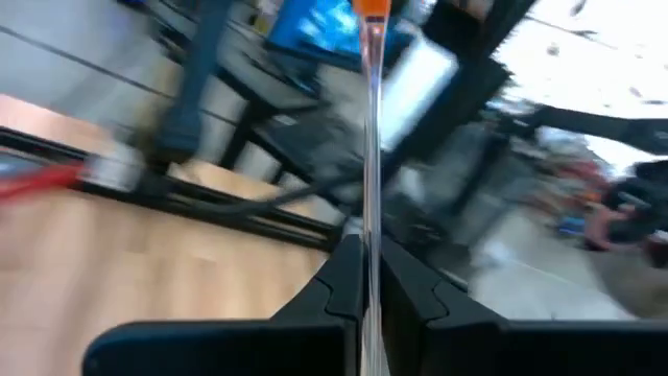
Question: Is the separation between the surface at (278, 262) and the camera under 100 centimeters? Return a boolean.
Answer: True

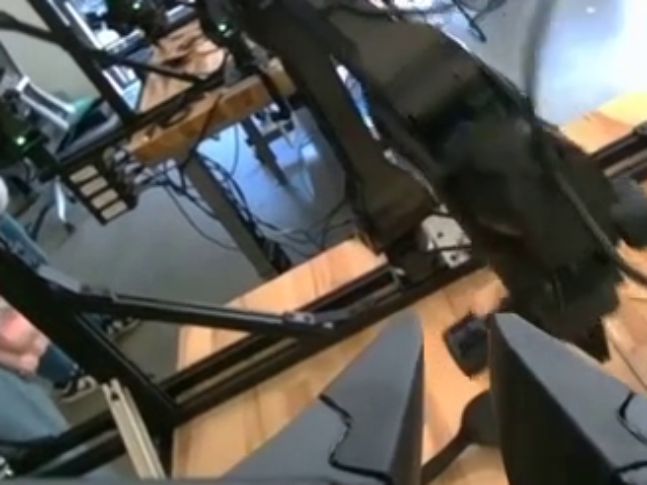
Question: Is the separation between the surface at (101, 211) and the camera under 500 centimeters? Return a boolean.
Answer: True

